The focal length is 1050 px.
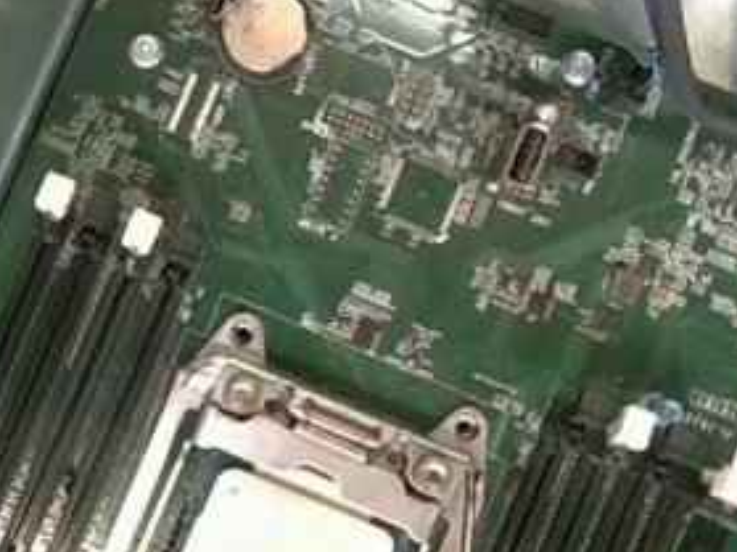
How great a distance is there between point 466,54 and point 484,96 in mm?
11

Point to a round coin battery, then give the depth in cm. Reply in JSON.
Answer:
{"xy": [262, 22], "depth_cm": 23.8}

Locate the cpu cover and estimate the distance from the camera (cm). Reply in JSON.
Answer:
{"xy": [434, 468], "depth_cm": 23.8}

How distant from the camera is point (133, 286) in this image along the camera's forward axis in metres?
0.233

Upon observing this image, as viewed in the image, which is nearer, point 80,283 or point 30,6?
point 30,6

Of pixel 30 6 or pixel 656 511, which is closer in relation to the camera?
pixel 30 6

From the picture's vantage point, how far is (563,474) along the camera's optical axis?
0.248 metres

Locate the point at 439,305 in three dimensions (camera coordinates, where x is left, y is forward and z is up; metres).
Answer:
(-0.016, 0.248, -0.007)

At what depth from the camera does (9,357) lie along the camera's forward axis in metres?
0.232

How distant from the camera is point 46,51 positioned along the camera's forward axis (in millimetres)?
226

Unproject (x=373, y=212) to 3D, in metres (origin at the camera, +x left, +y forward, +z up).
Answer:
(-0.001, 0.246, 0.015)

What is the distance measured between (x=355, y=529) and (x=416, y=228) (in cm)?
7.0

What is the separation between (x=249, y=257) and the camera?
242mm

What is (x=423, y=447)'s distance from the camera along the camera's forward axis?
241mm

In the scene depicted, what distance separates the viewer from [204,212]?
0.790 ft

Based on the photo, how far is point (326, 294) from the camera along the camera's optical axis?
24.4 centimetres

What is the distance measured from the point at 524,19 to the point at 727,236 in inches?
2.73

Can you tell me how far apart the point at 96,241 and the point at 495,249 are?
3.61 inches
